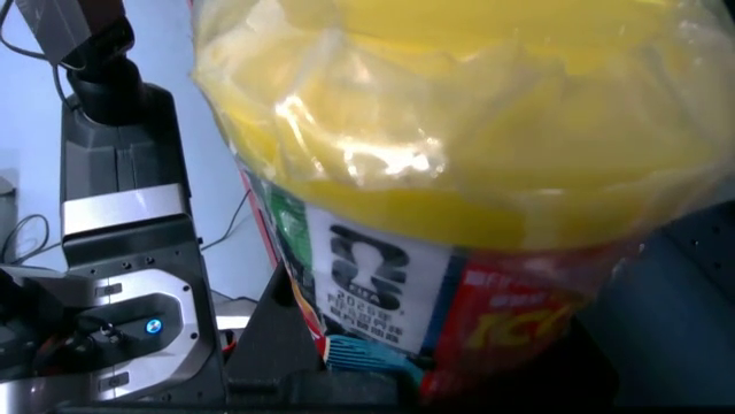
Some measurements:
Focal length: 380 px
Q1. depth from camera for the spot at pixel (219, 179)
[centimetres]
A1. 144.2 centimetres

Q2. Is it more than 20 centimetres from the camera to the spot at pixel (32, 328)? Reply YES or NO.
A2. YES

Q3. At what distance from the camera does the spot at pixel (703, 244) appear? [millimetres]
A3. 330 millimetres

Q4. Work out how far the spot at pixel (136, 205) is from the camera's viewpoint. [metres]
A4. 0.480 metres

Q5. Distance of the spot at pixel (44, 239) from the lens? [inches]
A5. 57.9 inches

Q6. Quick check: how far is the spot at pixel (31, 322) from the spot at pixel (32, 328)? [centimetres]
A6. 0.8 centimetres

